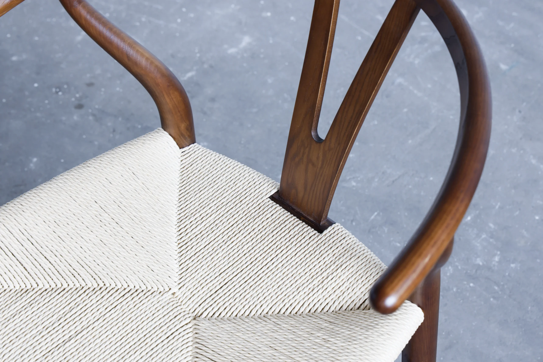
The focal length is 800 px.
Input: Where along the depth axis is the wooden joint at x=301, y=215, counting from the camera? Roughly is fine.
Output: 43 inches.
Input: Need to know how long the wooden joint at x=301, y=215 is before moving on. Roughly is fine.
Output: 3 inches.
